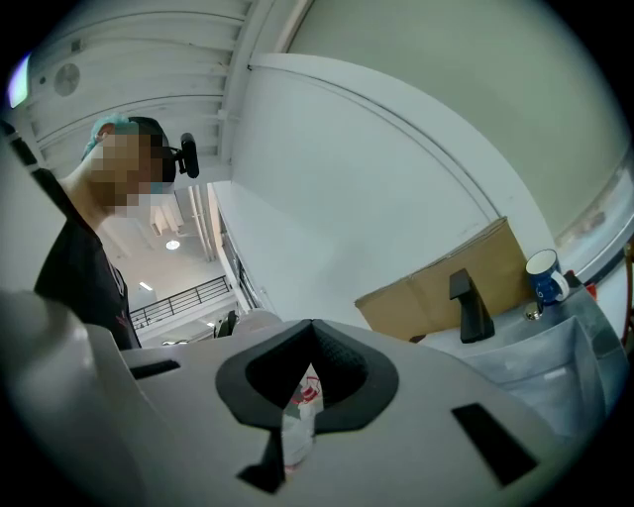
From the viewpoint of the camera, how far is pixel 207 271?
6.187 meters

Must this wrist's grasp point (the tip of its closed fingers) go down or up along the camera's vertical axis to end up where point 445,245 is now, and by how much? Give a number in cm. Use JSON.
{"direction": "up", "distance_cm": 6.7}

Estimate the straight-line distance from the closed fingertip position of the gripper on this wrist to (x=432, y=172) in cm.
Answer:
45.3

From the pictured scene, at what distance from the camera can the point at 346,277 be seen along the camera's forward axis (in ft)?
2.198

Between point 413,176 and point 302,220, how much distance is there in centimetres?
55.8

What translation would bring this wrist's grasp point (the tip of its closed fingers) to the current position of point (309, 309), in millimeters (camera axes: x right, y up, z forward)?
(-43, -377, 934)

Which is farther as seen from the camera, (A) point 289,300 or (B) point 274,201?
(A) point 289,300

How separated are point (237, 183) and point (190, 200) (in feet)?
14.141

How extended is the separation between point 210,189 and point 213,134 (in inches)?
131.54

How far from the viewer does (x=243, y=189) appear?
134.5 centimetres

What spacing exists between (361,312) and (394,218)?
0.435 metres

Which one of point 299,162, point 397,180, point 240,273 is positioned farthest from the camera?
point 240,273

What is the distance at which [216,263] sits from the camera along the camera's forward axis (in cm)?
656.6

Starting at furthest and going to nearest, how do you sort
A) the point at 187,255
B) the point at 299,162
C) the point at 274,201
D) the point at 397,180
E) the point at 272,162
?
the point at 187,255, the point at 274,201, the point at 272,162, the point at 299,162, the point at 397,180

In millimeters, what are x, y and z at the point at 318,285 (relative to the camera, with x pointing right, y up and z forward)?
(12, -206, 855)

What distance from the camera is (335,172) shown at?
543 millimetres

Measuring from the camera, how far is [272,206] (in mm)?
986

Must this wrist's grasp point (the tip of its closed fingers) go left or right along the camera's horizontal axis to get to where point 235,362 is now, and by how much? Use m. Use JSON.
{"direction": "left", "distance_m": 0.030}

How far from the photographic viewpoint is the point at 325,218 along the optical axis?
0.656 metres

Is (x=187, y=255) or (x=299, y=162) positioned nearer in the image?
(x=299, y=162)

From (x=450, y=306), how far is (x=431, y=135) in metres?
0.465

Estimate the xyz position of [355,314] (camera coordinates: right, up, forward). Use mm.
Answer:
(191, -317, 692)

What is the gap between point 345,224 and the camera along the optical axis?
1.918 ft

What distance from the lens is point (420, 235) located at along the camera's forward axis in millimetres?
383

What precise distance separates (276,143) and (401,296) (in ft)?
3.248

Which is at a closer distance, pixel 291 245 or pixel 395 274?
pixel 395 274

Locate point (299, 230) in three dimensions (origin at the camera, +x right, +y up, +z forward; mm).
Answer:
(-94, 113, 830)
